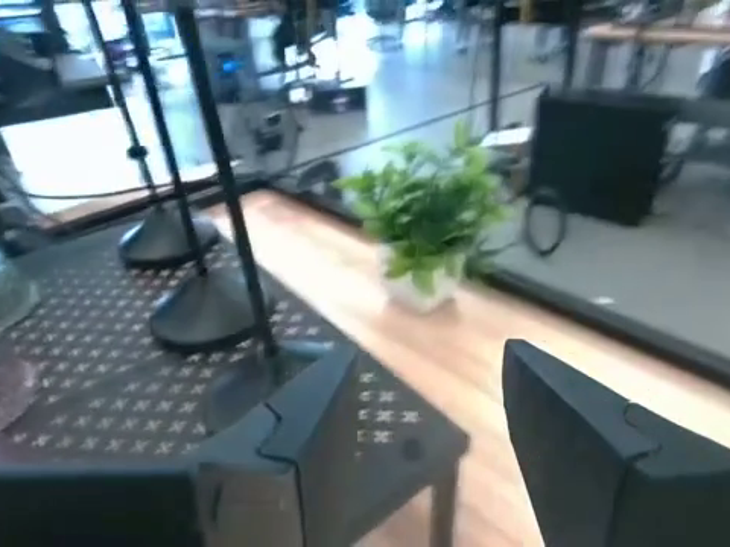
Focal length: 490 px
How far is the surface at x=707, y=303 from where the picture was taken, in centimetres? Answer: 179.8 cm
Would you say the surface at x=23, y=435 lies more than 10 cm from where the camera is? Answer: yes
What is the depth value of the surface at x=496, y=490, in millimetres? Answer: 330 mm
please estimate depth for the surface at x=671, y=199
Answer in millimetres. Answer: 2541 mm
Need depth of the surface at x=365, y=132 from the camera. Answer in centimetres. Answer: 380.8 cm
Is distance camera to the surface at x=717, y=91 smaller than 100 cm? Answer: no
